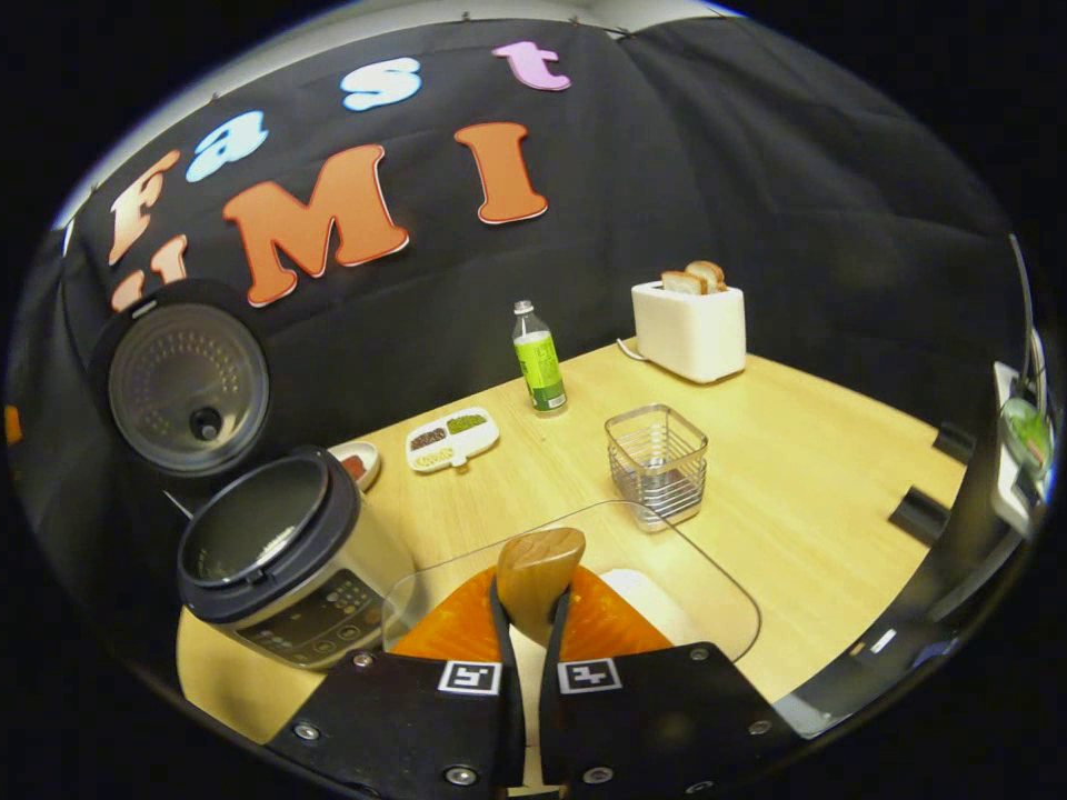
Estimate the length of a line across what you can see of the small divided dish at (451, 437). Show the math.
Physical size ≈ 17.2 cm
Edge pixels: (407, 460), (495, 422)
Size in the image = √((495 - 407)² + (460 - 422)²) = 96 px
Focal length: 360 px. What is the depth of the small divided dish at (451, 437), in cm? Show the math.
Distance = focal length · physical size / size in the image = 360 · 17.2 / 96 = 64.5 cm
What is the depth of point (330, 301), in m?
0.625
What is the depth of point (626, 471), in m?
0.339
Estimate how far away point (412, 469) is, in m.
0.549
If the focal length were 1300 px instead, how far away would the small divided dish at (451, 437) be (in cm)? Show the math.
Distance = focal length · physical size / size in the image = 1300 · 17.2 / 96 = 232.9 cm
